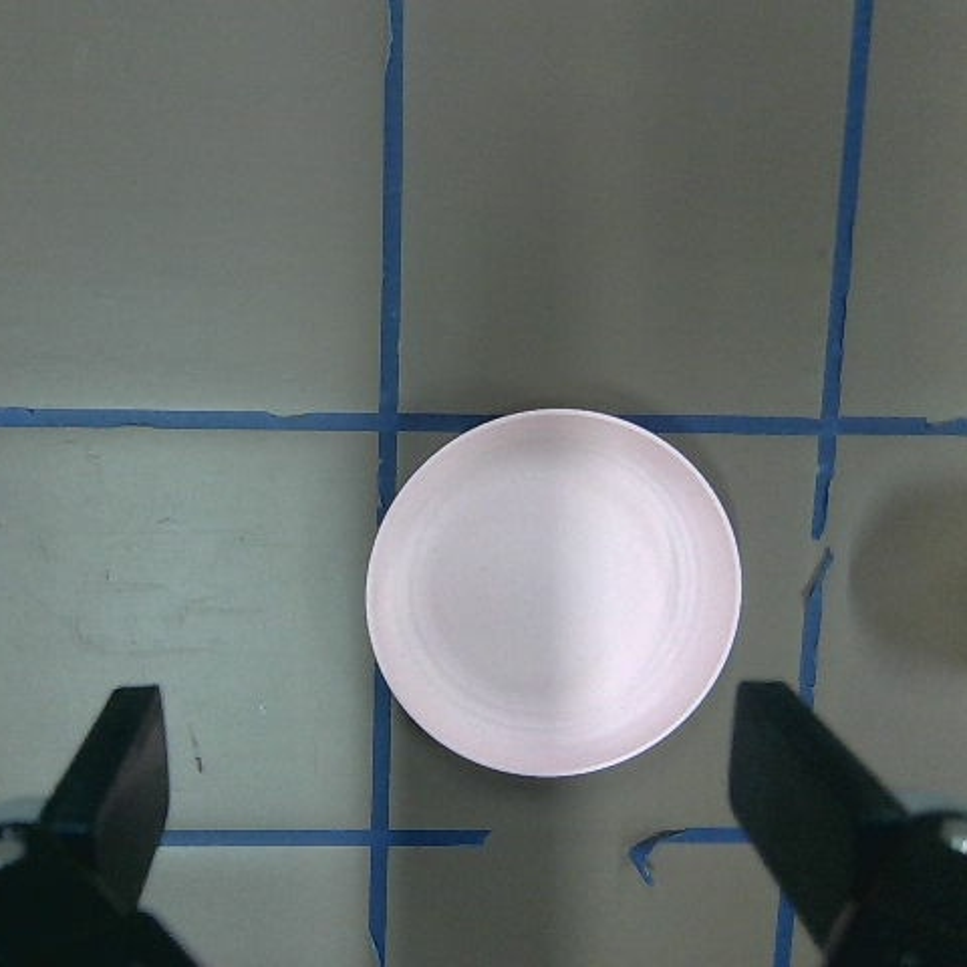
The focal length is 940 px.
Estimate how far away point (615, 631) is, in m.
0.522
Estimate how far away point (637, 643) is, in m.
0.523
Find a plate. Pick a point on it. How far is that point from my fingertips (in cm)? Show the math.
Where the fingertips would meet: at (446, 708), depth ≈ 15.9 cm
Plate: at (557, 583), depth ≈ 51.8 cm
Ahead = object depth − fingertip depth = 51.8 − 15.9 = 35.9 cm
Right of the fingertips ≈ 8.6 cm
Down from the fingertips ≈ 1.8 cm
Total distance = √(ahead² + right² + down²) = √(35.9² + 8.6² + 1.8²) = 37.0 cm
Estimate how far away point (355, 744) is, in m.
0.531
